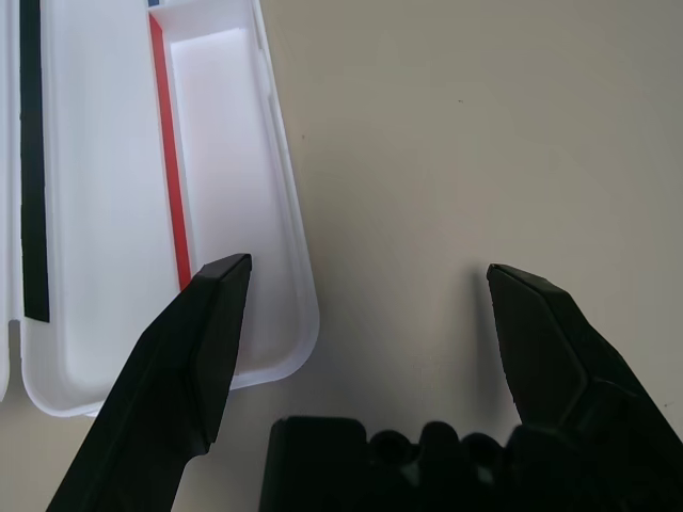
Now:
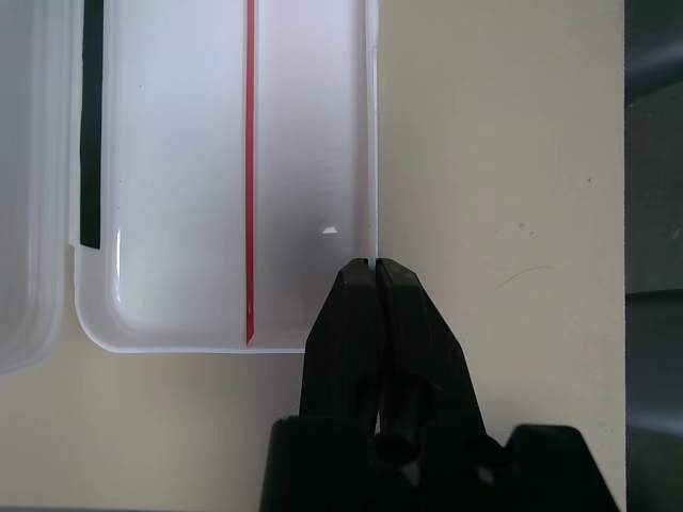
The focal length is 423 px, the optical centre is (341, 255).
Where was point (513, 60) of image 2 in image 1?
[601, 247]
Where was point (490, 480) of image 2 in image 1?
on the gripper
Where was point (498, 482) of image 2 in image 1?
on the gripper
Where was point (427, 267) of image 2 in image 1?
hidden
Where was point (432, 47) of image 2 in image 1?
[521, 214]
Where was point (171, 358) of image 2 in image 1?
hidden
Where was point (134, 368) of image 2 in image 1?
hidden
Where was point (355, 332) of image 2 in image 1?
on the gripper
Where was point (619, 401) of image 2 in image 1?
out of view
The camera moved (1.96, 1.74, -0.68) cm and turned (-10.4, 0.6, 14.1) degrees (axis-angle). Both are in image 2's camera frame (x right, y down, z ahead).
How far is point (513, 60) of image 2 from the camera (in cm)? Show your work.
Same point in image 1: (601, 247)
Lens distortion: small
Corrected for the turn = (601, 247) rotated by (10.4, -0.6, -14.1) degrees = (584, 105)
Disparity in x = 584 - 513 = 71 px
Pixels from centre = 584 - 341 = 243 px
Depth = (focal length · move right - pixels from centre · move ahead) / disparity = (423 · 1.96 - 243 · (-0.68)) / 71 = (829.08 - (-165.24)) / 71 = 994.32 / 71 = 14.0 cm
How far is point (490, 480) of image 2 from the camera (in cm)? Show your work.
Same point in image 1: it moves with the camera, so can't triangulate
Depth by eye ≈ 5.6 cm
